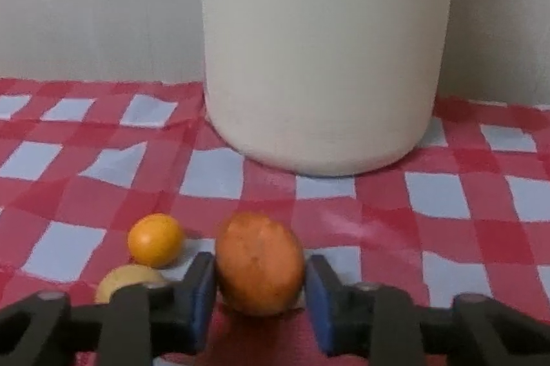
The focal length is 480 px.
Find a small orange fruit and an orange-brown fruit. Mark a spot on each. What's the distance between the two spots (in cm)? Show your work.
Small orange fruit: pixel (153, 238), depth ≈ 18.1 cm
Orange-brown fruit: pixel (268, 279), depth ≈ 13.0 cm
Difference in the image plane ≈ 4.3 cm
Depth difference = 18.1 − 13.0 = 5.1 cm
Total distance = √(difference in the image plane² + depth difference²) = √(4.3² + 5.1²) = 6.7 cm
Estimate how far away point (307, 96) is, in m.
0.21
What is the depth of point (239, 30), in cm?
21.1
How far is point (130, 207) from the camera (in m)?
0.22
